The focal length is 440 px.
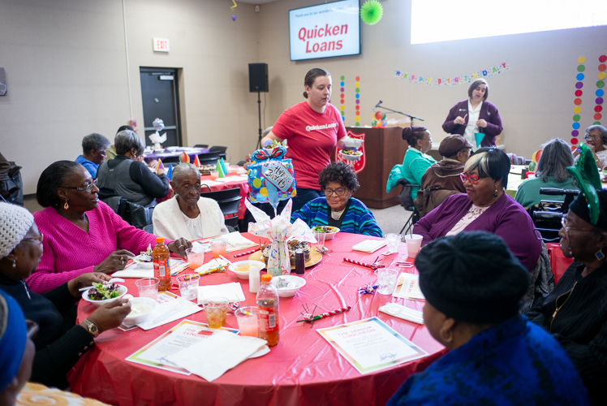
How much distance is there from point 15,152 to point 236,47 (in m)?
5.06

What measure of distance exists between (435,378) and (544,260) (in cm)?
171

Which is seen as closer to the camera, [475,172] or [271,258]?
[271,258]

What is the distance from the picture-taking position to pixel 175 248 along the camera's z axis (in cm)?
251

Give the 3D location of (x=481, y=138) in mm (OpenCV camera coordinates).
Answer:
(2198, -796, 5371)

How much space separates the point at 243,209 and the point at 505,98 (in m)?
4.73

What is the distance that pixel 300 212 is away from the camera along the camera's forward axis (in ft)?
10.2

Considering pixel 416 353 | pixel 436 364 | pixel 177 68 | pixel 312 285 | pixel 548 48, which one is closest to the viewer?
pixel 436 364

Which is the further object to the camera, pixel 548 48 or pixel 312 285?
pixel 548 48

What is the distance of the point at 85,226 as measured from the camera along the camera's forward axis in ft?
8.25

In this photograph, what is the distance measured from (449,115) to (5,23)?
7046 mm

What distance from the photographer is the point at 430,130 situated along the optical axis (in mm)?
7688

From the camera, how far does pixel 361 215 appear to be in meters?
3.00

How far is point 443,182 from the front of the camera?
12.4 feet

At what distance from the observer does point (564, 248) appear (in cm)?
179

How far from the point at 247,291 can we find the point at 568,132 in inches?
250

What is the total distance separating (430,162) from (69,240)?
140 inches

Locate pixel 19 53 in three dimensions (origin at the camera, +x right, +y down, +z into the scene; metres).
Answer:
(-4.63, -2.45, 7.11)

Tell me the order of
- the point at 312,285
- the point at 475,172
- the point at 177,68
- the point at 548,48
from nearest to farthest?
the point at 312,285, the point at 475,172, the point at 548,48, the point at 177,68

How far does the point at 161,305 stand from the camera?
182 cm

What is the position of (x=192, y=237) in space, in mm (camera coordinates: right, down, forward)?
(-739, 230, 2904)

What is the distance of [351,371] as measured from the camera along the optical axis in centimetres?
135

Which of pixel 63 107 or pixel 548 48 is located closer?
pixel 548 48
